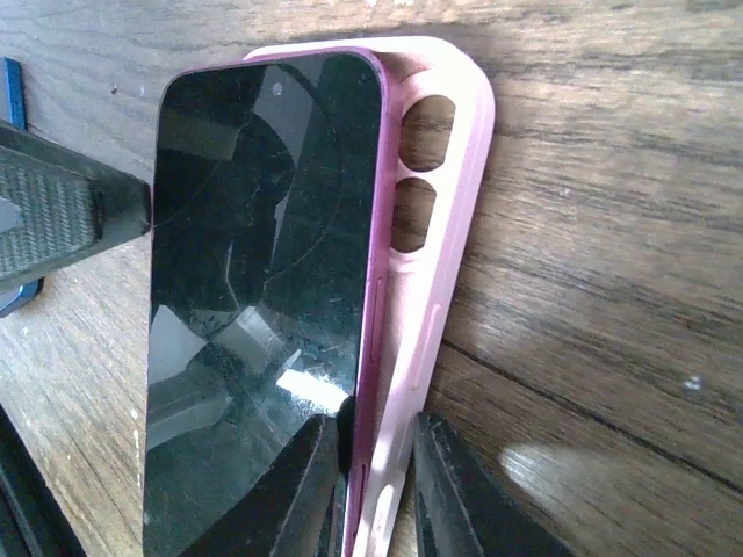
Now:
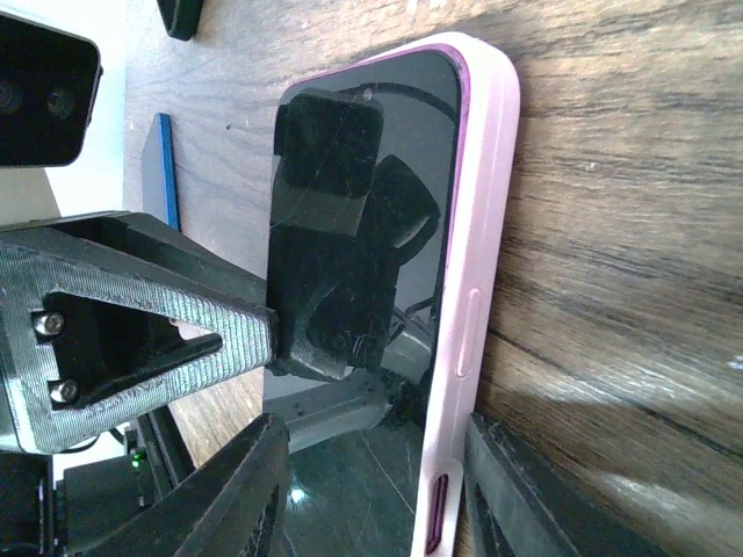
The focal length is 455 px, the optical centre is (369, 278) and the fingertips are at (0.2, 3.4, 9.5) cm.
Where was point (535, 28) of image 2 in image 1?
[514, 47]
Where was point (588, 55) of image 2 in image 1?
[567, 84]
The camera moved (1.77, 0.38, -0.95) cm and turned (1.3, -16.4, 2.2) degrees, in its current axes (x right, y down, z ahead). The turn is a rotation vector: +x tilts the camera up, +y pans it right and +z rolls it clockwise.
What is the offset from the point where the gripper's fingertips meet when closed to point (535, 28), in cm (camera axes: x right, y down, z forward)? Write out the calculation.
In image 1: (514, 47)
Lens distortion: small
With the camera's turn undone = (514, 47) rotated by (-1.3, 16.4, -2.2) degrees = (663, 19)
Parallax in x = 663 - 535 = 128 px
Pixels from centre = 663 - 369 = 294 px
Depth = (focal length * move right - pixels from centre * move ahead) / parallax = (455 * 1.77 - 294 * (-0.95)) / 128 = (805.35 - (-279.3)) / 128 = 1084.65 / 128 = 8.5 cm
Right of the camera = (x - centre x) * depth / focal length = (535 - 369) * 8.5 / 455 = 3.1 cm
Down from the camera = (y - centre y) * depth / focal length = (28 - 278) * 8.5 / 455 = -4.7 cm
From the fingertips = (right, down, depth) - fingertips = (3.1, -4.7, 8.5) - (0.2, 3.4, 9.5) = (2.9, -8.1, -1.0) cm
Between the fingers? no
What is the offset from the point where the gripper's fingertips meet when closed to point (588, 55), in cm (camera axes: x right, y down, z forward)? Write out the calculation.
In image 1: (567, 84)
Lens distortion: small
With the camera's turn undone = (567, 84) rotated by (-1.3, 16.4, -2.2) degrees = (736, 49)
Parallax in x = 736 - 588 = 148 px
Pixels from centre = 736 - 369 = 367 px
Depth = (focal length * move right - pixels from centre * move ahead) / parallax = (455 * 1.77 - 367 * (-0.95)) / 148 = (805.35 - (-348.65)) / 148 = 1154 / 148 = 7.8 cm
Right of the camera = (x - centre x) * depth / focal length = (588 - 369) * 7.8 / 455 = 3.8 cm
Down from the camera = (y - centre y) * depth / focal length = (55 - 278) * 7.8 / 455 = -3.8 cm
From the fingertips = (right, down, depth) - fingertips = (3.8, -3.8, 7.8) - (0.2, 3.4, 9.5) = (3.6, -7.2, -1.7) cm
Between the fingers? no
